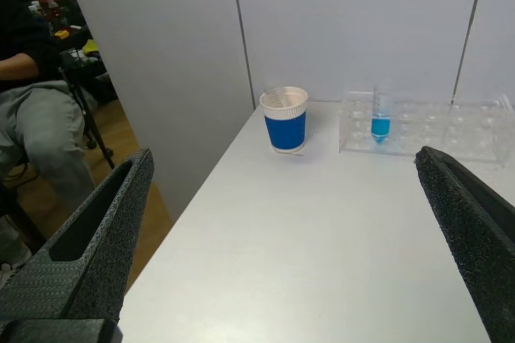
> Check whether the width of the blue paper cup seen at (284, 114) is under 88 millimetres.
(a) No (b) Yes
b
